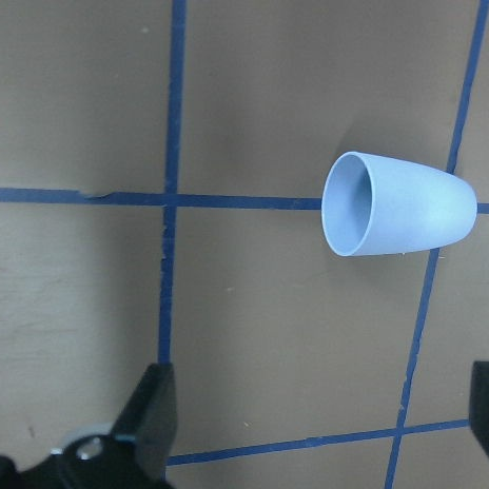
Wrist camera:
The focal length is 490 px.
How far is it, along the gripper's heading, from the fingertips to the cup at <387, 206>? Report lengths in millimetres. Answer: 194 millimetres
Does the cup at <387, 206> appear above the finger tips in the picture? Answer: yes
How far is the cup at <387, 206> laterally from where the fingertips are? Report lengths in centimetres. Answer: right 5.4 centimetres
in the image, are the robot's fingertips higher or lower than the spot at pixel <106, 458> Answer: higher
